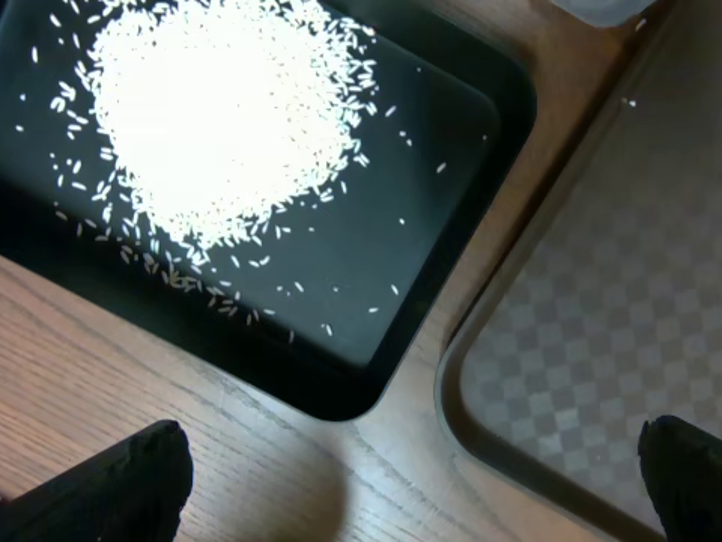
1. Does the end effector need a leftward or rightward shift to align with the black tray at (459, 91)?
right
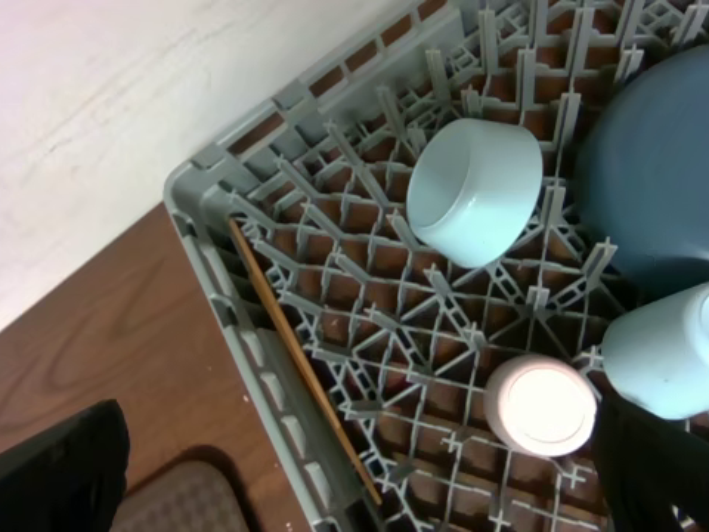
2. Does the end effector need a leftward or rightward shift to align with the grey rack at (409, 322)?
right
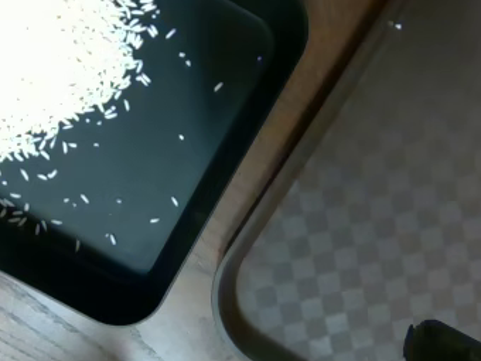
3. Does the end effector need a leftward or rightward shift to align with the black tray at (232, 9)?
right
